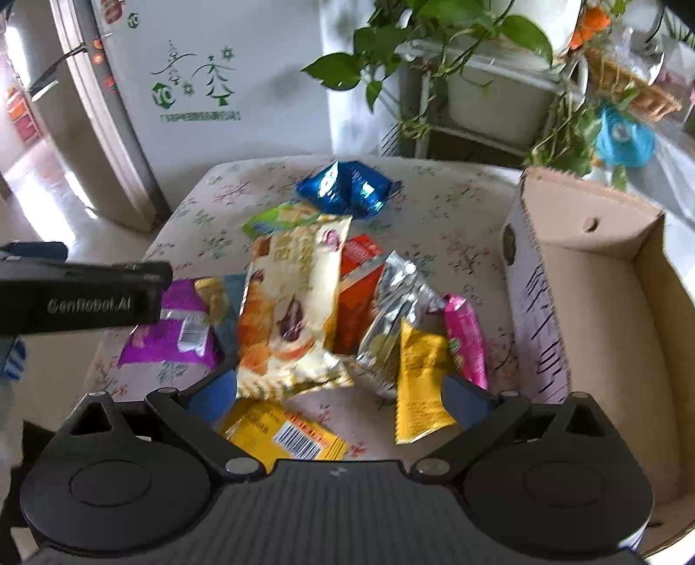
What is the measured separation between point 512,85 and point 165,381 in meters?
0.66

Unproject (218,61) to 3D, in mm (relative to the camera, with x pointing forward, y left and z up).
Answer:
(342, 167, 331)

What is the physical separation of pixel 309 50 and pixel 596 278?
398 mm

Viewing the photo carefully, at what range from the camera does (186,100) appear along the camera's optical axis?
1.397 feet

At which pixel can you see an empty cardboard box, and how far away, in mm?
(608,326), 217 mm

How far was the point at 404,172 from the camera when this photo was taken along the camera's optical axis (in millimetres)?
382

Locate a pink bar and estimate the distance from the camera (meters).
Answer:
(467, 339), 0.177 meters

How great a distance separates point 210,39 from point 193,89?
10.6 centimetres

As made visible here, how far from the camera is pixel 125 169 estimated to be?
62.1 cm

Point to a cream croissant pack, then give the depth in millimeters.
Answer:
(291, 304), 188 millimeters

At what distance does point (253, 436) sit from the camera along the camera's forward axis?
0.19 metres

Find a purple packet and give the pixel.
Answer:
(174, 326)

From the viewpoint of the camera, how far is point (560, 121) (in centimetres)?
26.3

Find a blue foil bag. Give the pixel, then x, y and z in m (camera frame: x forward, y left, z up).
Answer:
(348, 189), at (0.289, -0.010, 0.099)

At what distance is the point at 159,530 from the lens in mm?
35

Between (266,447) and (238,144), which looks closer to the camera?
(266,447)

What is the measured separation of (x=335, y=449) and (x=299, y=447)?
0.02 meters

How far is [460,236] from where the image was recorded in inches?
12.03

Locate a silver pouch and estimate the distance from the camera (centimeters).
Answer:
(395, 313), 20.2 centimeters

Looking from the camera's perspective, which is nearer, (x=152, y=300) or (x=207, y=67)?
(x=152, y=300)

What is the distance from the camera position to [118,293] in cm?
9.6

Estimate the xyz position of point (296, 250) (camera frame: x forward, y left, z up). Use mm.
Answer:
(209, 27, 30)

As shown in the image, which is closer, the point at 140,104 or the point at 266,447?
the point at 266,447
